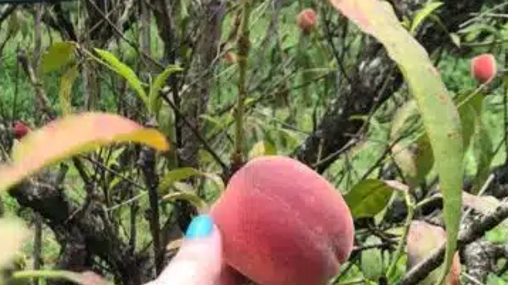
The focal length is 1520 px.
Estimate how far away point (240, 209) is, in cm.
69.7
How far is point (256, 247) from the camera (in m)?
0.70
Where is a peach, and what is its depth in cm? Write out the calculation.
Pixel: (284, 226)
Edge pixels: (233, 176), (335, 275)
Size in pixels = sqrt((335 - 233)^2 + (275 - 176)^2) = 142 px
Physical size: about 6.6 cm
Depth = focal length * physical size / size in pixels = 1520 * 6.6 / 142 = 70.6 cm
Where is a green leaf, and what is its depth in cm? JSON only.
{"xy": [413, 77], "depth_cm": 53.1}
